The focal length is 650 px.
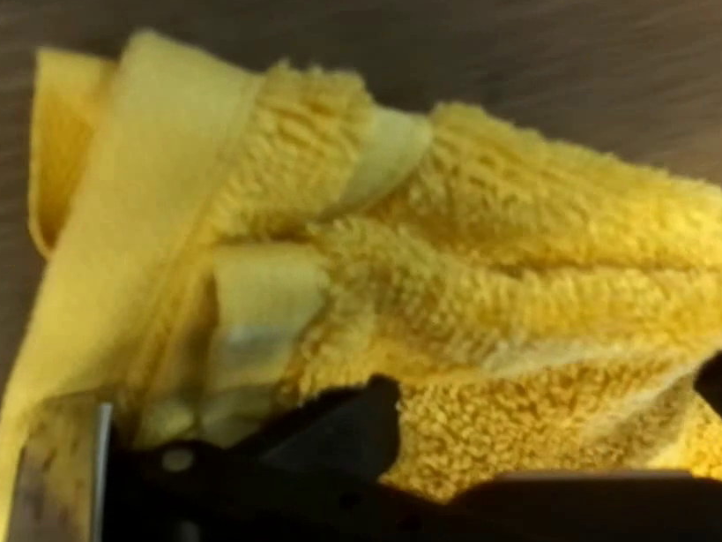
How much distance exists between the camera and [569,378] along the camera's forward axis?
5.36 inches

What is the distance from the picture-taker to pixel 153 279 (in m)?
0.110

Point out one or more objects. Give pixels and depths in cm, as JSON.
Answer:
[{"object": "yellow towel", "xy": [506, 259], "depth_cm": 12.2}]

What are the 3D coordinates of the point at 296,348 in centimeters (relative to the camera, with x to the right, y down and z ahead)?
(-1.1, 1.4, 11.8)

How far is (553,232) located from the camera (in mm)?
119

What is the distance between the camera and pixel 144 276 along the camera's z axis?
109 millimetres

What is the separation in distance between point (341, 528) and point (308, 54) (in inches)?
3.22

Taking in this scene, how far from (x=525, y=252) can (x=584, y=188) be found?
1.6 cm

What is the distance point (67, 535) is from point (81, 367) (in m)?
0.033

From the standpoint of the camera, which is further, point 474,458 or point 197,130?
point 474,458

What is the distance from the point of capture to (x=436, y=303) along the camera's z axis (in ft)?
0.383

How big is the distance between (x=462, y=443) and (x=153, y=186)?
0.284 feet

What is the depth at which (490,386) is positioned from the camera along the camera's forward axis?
139 millimetres

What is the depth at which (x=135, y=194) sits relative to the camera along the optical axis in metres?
0.105

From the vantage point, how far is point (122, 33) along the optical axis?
0.361 ft

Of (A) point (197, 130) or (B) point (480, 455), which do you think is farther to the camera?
(B) point (480, 455)

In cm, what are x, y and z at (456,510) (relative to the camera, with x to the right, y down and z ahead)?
(1.2, 3.0, 8.0)
